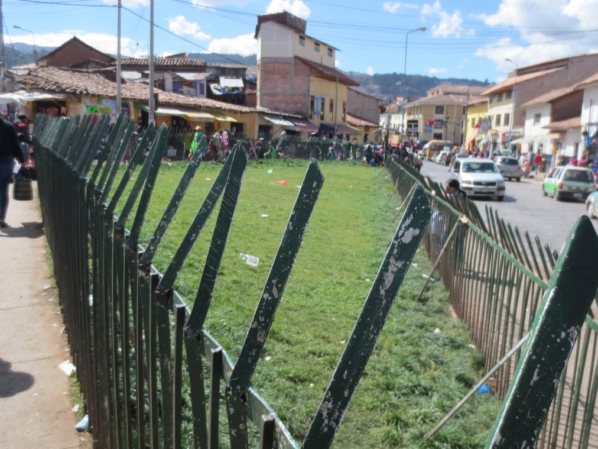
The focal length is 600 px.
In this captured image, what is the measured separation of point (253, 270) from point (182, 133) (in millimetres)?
19692

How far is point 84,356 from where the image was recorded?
3.24 meters

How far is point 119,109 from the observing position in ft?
80.1

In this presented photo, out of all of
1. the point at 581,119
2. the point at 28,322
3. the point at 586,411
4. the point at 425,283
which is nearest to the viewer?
the point at 586,411

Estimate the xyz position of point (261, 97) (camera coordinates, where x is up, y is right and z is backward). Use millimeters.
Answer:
(10581, -3133, -49642)

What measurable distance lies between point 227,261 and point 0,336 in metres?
3.01

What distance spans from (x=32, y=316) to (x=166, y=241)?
8.48ft

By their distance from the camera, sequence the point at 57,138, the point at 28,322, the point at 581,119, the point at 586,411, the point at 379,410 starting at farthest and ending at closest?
the point at 581,119, the point at 57,138, the point at 28,322, the point at 379,410, the point at 586,411

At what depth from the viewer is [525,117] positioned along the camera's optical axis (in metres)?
55.2

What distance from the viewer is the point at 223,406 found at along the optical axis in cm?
343

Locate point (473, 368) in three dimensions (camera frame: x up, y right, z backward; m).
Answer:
(-1.23, 1.48, -5.12)

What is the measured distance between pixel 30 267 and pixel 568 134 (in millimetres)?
43447

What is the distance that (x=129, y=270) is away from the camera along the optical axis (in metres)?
2.14

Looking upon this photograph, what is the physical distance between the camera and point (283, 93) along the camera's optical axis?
49.3 metres

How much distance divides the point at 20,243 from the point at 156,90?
27.8m

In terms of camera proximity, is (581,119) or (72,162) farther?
(581,119)

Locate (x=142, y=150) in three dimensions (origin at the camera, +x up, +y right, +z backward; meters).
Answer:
(0.31, -0.66, -2.52)

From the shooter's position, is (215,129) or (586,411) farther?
(215,129)

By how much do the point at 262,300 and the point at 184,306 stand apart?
1.27 ft

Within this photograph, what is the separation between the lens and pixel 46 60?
171 ft

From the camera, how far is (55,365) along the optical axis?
4089mm

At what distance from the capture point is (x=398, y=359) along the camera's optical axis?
4.83 m

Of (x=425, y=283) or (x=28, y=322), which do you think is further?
(x=425, y=283)
